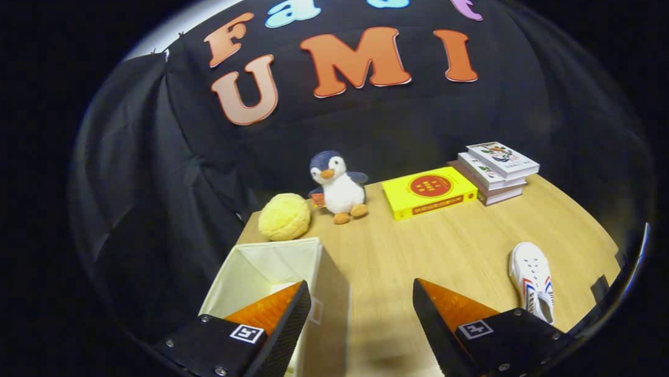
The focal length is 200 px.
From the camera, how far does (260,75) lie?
2.130ft

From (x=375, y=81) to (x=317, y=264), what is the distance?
69.4 cm

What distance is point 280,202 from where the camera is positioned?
546mm

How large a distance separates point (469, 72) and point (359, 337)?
3.317 ft

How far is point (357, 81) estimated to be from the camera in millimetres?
630

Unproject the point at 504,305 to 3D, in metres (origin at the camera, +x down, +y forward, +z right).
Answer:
(0.225, 0.188, 0.282)

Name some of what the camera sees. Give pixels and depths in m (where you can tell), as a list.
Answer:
- wooden table [438,249]: 0.378 m
- beige fabric storage box [321,292]: 0.241 m
- yellow round plush [285,217]: 0.527 m
- white shoe [531,280]
- yellow book [429,191]: 0.522 m
- penguin plush [337,186]: 0.554 m

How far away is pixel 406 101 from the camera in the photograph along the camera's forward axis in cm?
65.8

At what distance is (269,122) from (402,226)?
2.190 ft

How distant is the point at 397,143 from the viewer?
74.2cm

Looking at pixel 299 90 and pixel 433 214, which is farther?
pixel 299 90

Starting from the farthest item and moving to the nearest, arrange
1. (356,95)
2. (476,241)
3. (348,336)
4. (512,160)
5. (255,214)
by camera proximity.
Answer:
(255,214), (356,95), (512,160), (476,241), (348,336)

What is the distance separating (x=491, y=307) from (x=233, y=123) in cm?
107.4

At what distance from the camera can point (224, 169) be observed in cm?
90.2

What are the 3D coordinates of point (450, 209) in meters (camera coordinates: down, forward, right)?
(0.063, 0.482, 0.315)

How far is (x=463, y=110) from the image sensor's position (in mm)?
637

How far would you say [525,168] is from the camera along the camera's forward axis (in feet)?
1.260

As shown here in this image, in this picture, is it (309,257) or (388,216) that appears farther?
(388,216)
